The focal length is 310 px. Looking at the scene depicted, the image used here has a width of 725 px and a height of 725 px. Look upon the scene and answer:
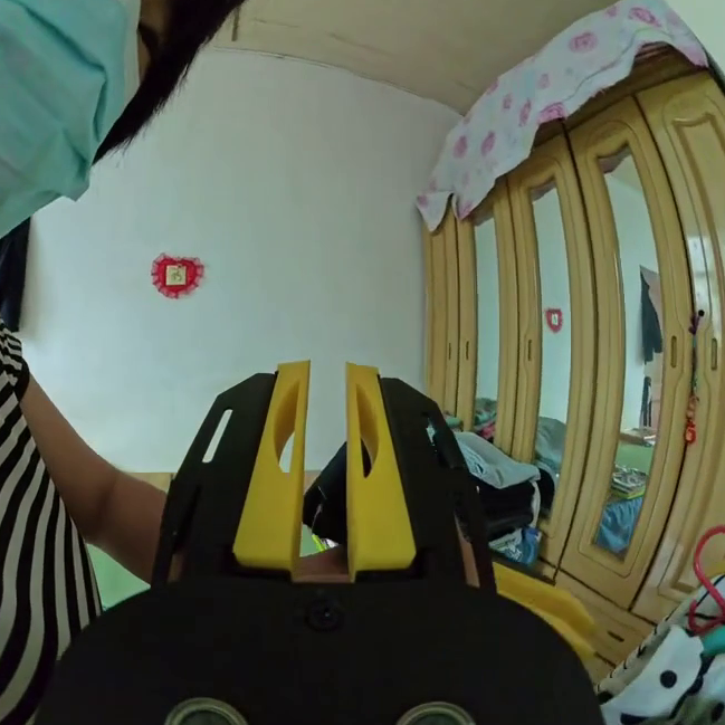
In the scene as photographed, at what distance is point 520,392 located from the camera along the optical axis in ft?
6.726

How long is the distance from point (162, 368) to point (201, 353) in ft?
1.143

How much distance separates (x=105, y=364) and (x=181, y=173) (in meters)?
1.757

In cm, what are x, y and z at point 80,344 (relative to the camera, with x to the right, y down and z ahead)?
(-227.4, -17.4, 189.0)

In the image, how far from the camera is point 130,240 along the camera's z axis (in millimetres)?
2027

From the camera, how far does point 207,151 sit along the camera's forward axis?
218.9 cm

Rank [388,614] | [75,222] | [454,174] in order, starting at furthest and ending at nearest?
[454,174] > [75,222] > [388,614]

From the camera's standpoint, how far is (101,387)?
1.962 metres

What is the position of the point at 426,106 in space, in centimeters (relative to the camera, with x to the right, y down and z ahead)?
(82.8, -295.3, 293.8)

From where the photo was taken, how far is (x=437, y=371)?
289.0 centimetres

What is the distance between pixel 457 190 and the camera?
2.674 m

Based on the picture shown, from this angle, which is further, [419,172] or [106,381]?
[419,172]

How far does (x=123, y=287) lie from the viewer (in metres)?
2.027

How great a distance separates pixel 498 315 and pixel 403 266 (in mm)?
1078

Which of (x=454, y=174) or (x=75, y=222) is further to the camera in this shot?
(x=454, y=174)

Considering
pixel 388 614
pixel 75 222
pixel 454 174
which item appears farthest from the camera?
pixel 454 174

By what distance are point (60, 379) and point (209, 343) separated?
1373 mm

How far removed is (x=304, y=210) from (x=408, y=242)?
105.8cm

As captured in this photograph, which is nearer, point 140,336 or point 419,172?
point 140,336

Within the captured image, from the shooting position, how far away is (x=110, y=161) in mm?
1875

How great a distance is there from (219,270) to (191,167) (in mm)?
1021

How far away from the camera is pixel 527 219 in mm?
2071

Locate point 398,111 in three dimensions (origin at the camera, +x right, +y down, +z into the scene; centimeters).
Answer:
(47.4, -274.6, 282.3)
